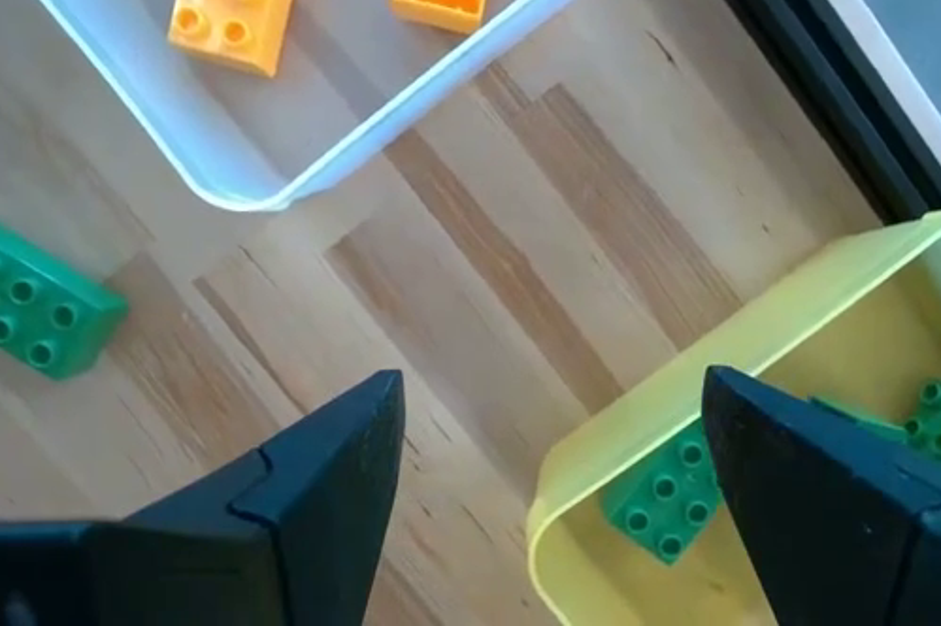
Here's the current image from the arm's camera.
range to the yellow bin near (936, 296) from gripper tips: 20.6 cm
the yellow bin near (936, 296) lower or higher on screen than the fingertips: higher
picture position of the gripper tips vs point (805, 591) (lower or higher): higher
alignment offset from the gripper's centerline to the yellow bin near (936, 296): right 15.9 cm, down 3.1 cm
